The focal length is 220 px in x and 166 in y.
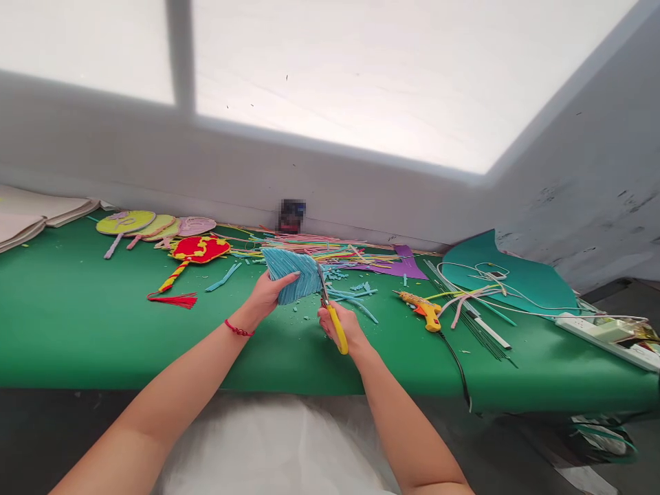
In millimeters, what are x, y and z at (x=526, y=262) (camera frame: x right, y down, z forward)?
(829, 85, 1050)

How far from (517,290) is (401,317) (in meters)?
0.55

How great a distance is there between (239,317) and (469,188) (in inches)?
34.93

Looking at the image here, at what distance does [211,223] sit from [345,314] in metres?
0.56

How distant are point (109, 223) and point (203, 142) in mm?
408

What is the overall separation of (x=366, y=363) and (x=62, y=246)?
754mm

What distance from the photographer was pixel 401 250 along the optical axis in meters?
0.88

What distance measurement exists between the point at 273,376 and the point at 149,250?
492 mm

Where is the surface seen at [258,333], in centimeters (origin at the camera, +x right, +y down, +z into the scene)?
(-13.5, 21.6, 38.9)

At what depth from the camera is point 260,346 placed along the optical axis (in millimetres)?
375

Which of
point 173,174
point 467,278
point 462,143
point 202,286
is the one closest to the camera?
point 202,286

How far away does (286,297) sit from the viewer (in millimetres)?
373

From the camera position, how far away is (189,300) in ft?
1.33

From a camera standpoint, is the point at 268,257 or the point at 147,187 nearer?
the point at 268,257

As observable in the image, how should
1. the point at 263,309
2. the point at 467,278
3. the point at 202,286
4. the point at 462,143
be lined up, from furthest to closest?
the point at 467,278 → the point at 462,143 → the point at 202,286 → the point at 263,309

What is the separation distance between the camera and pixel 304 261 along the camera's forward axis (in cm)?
37.6

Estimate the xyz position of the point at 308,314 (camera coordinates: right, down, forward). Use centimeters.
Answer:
(-4.7, 19.3, 46.2)

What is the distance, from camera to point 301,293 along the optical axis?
0.37 m

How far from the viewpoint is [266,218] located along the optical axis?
749 millimetres

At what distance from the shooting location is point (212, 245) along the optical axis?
56.8cm

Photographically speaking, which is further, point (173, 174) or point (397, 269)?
point (397, 269)

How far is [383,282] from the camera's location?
2.150 ft
